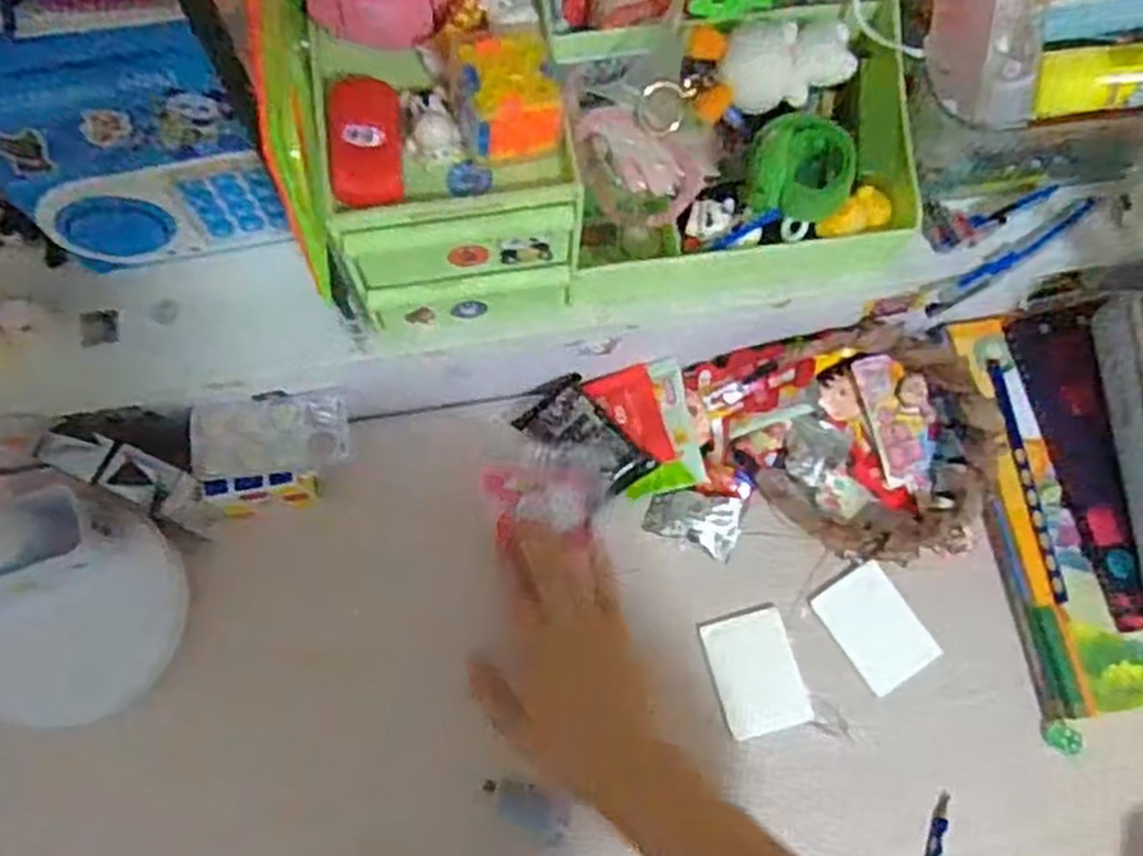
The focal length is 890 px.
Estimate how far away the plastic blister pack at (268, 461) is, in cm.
53.2
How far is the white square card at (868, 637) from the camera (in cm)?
55.3
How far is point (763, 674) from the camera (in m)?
0.546
